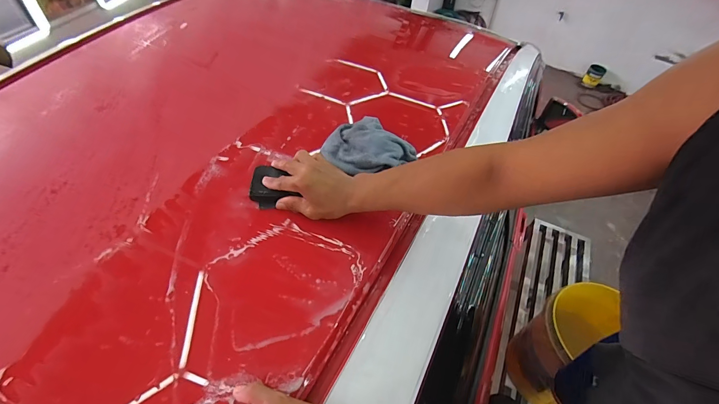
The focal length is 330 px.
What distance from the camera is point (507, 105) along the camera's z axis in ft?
6.116

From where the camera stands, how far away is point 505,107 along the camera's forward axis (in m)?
1.883

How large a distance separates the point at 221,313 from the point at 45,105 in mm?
602

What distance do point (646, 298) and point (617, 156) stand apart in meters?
0.116

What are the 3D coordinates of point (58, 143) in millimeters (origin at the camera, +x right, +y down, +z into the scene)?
(-550, -108, 609)

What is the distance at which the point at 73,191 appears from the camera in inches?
20.93

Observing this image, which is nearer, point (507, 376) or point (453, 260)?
point (453, 260)

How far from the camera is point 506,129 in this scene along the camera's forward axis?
6.358 feet

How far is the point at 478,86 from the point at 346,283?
63.9 cm

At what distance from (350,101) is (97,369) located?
1.297m

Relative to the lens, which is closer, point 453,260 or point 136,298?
point 136,298

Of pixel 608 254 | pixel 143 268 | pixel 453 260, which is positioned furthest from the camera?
pixel 608 254

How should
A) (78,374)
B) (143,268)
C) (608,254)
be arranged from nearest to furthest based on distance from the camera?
(78,374)
(143,268)
(608,254)

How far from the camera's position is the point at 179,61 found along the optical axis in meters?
0.791

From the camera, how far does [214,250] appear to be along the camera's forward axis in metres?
0.484

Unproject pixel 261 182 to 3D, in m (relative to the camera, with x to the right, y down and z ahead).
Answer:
(-0.159, -0.031, 0.542)

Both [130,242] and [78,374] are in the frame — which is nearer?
[78,374]

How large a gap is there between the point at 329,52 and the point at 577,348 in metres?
1.366

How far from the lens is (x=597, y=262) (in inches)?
87.48

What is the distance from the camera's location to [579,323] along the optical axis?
1.047 metres

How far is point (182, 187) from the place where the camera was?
547 mm

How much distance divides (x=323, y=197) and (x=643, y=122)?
36.4 cm

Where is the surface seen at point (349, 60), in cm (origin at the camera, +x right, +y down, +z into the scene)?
(-4.0, -58.8, 139.0)
